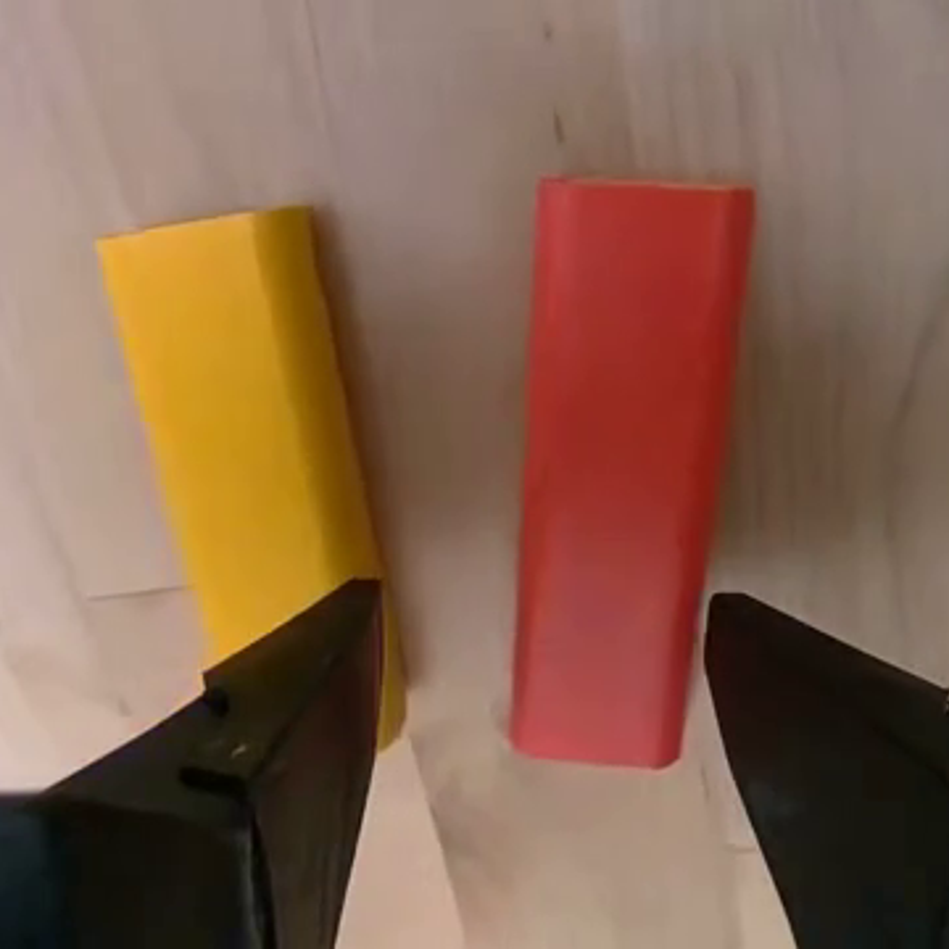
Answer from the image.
> If the arm must grab whichever item is horizontally nearer the right edge of the image, which does it take, the red block @ (628, 462) or the yellow block @ (251, 420)?
the red block
> Nudging the yellow block @ (251, 420) so it sits nearer the image's vertical centre line means moving it which way, right or left?
right
> Is a rightward sweep from the image centre the one that risks meeting the red block @ (628, 462)?
yes
